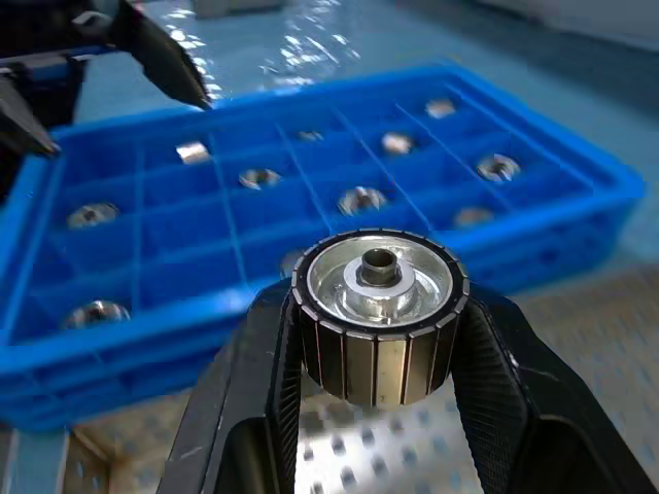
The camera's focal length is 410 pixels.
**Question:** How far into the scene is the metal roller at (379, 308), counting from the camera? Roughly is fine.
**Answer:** approx. 0.08 m

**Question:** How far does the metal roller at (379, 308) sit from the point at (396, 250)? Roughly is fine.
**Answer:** approx. 0.02 m

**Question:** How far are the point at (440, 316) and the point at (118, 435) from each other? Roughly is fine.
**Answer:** approx. 0.17 m

